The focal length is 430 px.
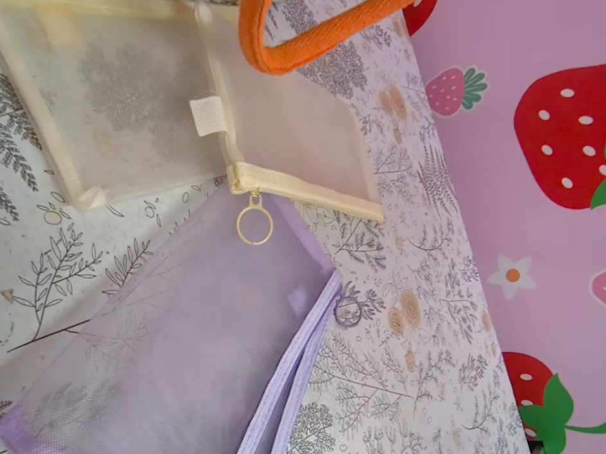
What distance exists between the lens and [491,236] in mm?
690

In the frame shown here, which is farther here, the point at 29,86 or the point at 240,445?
the point at 240,445

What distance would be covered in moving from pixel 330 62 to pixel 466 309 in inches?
12.73

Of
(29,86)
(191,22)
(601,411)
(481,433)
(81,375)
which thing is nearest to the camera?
(81,375)

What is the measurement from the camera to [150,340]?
217mm

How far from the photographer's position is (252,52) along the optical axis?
0.24 m

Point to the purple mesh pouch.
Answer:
(179, 376)

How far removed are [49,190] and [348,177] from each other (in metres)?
0.28

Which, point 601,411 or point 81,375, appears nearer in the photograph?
point 81,375

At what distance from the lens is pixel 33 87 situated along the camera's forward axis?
0.21 metres

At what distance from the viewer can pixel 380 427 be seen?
0.35 metres

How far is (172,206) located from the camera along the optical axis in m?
0.26

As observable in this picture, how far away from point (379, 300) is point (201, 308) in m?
0.21

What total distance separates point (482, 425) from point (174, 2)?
0.51m

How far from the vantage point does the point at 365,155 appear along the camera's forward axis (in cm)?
46.5

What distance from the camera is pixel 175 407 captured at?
215 mm

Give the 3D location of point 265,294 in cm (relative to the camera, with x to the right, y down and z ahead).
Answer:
(-2.6, 4.4, 29.0)

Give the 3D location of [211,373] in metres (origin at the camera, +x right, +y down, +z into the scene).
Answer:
(-0.054, 0.081, 0.239)
